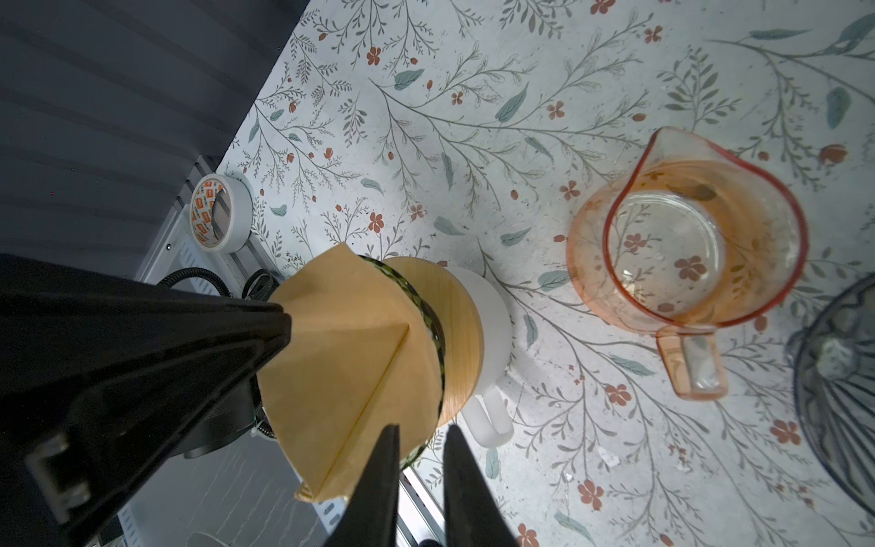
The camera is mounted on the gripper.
Which half of the photo could be discarded by mistake without losing the white tape roll, right or left?
(A) right
(B) left
=> (A) right
From the camera's view, which side of the white tape roll faces away from the white mug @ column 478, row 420, right or left, so a sideways reach there won't hit the white mug?
(A) right
(B) left
=> (B) left
If a printer prints this photo starting from its bottom edge, which of the white tape roll or the white mug gets printed first?
(A) the white mug
(B) the white tape roll
=> (A) the white mug
